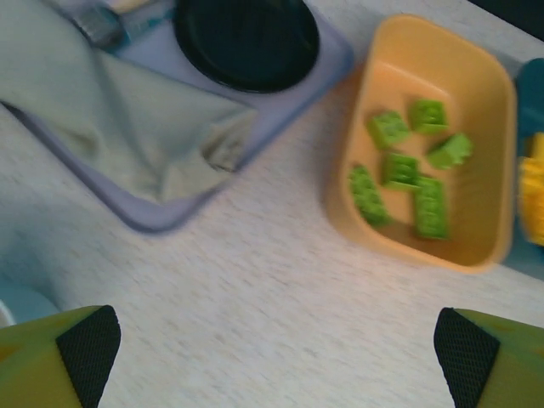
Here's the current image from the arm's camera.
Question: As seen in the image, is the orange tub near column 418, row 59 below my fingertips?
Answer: No.

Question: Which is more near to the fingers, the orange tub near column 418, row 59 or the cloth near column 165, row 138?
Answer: Closest is the cloth.

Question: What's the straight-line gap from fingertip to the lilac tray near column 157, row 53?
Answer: Approximately 30.8 centimetres.

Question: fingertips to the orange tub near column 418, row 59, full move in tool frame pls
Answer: The gripper should go 15.9 centimetres right, 4.9 centimetres up and 34.3 centimetres forward.

